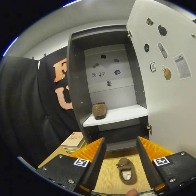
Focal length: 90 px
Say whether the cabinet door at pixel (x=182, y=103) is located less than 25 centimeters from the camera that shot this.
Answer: yes
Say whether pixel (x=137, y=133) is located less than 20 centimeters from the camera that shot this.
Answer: no
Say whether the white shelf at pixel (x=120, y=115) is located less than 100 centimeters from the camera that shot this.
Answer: yes
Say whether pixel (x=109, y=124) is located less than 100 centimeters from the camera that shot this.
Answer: yes
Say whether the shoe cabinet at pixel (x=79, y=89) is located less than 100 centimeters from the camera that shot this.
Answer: yes
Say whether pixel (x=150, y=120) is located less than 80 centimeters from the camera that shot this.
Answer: yes
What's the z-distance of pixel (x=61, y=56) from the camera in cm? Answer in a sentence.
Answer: The range from the camera to pixel (x=61, y=56) is 93.7 centimeters.
